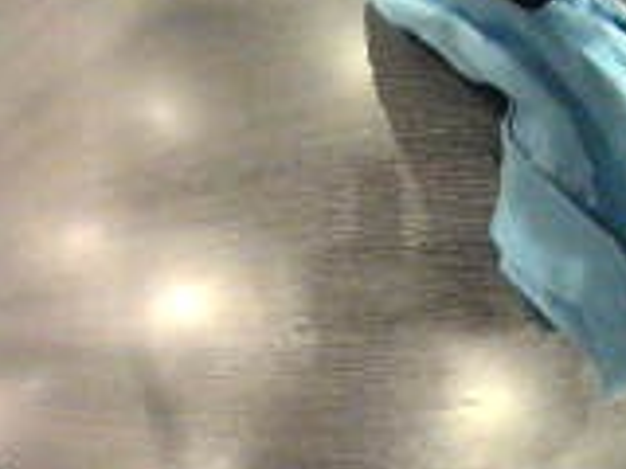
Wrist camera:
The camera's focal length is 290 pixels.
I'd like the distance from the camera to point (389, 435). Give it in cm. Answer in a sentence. The camera sees point (389, 435) at a depth of 11.7 cm.
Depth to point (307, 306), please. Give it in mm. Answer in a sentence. The estimated depth of point (307, 306) from the camera is 125 mm.
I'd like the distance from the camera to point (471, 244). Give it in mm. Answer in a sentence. Along the camera's viewing axis, point (471, 244) is 120 mm out.
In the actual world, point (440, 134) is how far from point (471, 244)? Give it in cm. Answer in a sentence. The distance separating point (440, 134) and point (471, 244) is roughly 4.7 cm.
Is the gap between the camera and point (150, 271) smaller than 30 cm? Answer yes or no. Yes
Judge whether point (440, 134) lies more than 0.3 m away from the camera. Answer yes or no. No
